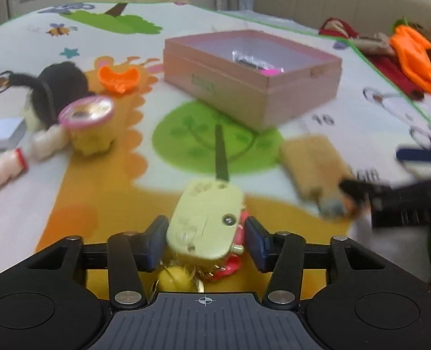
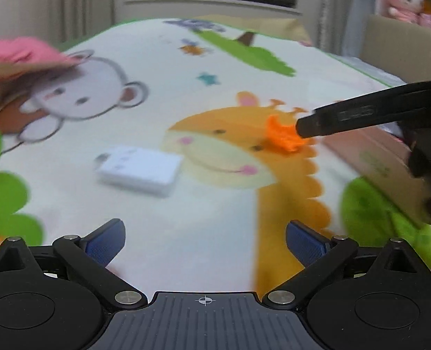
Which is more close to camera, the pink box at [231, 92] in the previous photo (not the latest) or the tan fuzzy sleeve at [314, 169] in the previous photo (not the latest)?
tan fuzzy sleeve
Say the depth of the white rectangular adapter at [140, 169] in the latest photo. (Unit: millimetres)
247
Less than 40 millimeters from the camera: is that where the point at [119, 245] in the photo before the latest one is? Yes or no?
no
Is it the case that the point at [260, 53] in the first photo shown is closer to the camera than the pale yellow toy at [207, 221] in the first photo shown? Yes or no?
no
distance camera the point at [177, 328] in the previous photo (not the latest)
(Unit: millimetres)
52
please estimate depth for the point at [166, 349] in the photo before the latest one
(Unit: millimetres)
45
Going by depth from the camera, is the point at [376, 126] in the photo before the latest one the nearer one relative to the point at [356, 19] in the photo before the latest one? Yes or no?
yes
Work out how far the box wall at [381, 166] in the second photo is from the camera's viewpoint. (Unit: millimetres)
272
